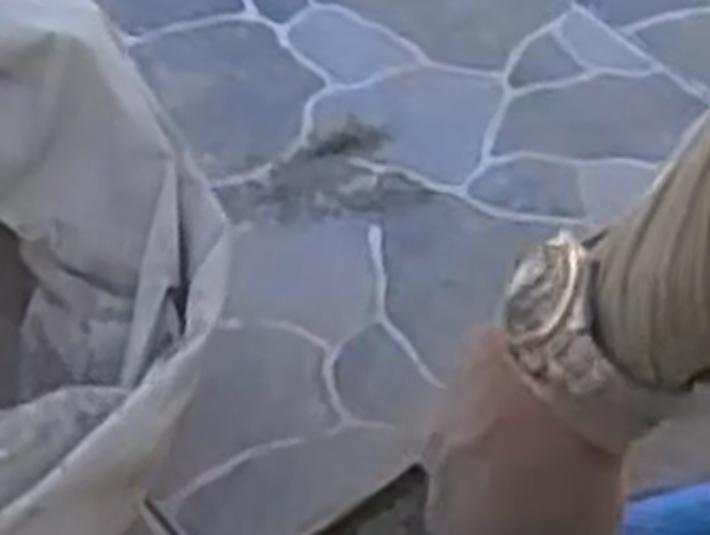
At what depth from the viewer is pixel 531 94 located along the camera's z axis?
3.092ft

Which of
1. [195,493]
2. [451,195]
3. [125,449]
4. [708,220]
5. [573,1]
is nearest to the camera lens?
[708,220]

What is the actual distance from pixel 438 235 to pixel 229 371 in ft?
0.46

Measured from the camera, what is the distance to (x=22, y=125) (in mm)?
670

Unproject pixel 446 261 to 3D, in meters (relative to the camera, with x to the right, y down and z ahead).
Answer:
(0.046, -0.003, 0.855)

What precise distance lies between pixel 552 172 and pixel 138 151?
310 millimetres

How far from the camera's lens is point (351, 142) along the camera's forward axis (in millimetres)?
903

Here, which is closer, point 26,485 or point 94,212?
point 26,485

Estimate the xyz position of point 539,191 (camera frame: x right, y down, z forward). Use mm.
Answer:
(97, -40, 892)

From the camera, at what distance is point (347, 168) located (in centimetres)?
89.0

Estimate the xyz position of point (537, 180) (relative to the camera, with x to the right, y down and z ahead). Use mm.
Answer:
(97, -46, 896)

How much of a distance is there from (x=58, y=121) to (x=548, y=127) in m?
0.34

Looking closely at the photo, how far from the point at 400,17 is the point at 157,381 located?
0.43 metres

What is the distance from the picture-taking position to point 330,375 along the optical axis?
80.5cm

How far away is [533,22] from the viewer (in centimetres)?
98.6

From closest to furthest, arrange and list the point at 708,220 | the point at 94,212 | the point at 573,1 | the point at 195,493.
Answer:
the point at 708,220
the point at 94,212
the point at 195,493
the point at 573,1

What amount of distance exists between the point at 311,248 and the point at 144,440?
11.64 inches

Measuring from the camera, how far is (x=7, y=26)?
2.115 feet

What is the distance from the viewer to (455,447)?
0.61m

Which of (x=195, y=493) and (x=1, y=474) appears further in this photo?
(x=195, y=493)

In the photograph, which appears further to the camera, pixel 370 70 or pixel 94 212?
pixel 370 70

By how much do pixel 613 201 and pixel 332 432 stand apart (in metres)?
0.21

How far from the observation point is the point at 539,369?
553 millimetres
